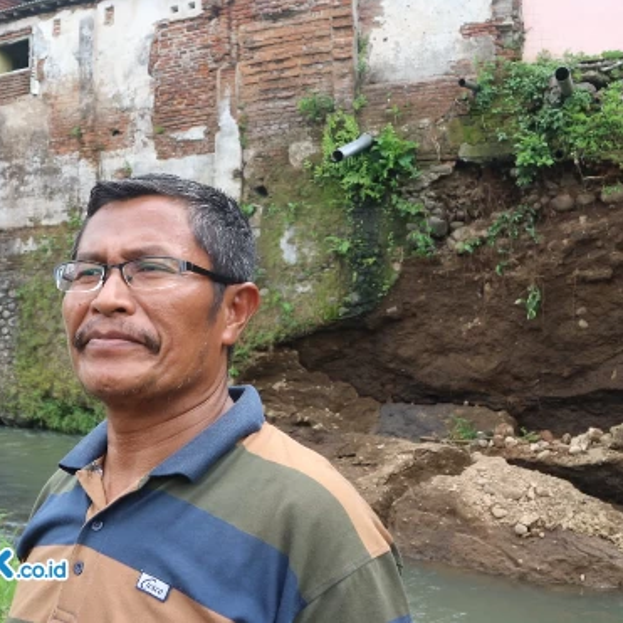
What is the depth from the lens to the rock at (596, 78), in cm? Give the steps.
Edges: (581, 73), (607, 85)
Real size across the view ~ 28.9 cm
Size in pixels = sqrt((607 - 581)**2 + (85 - 73)**2) = 29 px
Focal length ~ 890 px
Distance from the camera = focal length * real size / size in pixels = 890 * 28.9 / 29 = 886.9 cm
